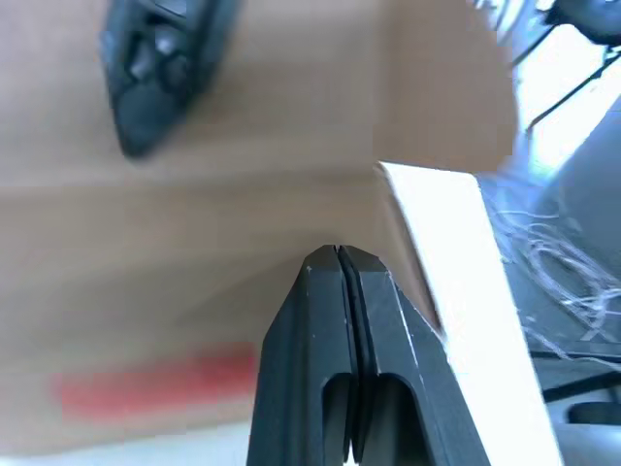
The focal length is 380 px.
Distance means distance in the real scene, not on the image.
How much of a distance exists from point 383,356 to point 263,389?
19 millimetres

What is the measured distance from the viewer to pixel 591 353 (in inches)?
36.10

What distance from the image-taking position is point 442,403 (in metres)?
0.06

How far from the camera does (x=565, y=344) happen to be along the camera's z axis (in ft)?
3.08

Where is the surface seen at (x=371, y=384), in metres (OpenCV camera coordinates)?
(0.009, 0.024, 0.059)

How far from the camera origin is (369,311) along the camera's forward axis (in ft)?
0.22

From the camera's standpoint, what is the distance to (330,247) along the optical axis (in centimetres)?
8.8

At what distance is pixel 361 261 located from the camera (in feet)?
0.26

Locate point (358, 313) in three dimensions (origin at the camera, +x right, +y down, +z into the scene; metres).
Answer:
(0.009, 0.014, 0.068)

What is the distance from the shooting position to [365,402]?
0.06 meters

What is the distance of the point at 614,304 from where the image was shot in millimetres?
1023

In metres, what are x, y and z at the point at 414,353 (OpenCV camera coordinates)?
(0.017, 0.019, 0.062)

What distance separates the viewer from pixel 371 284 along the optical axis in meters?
0.07
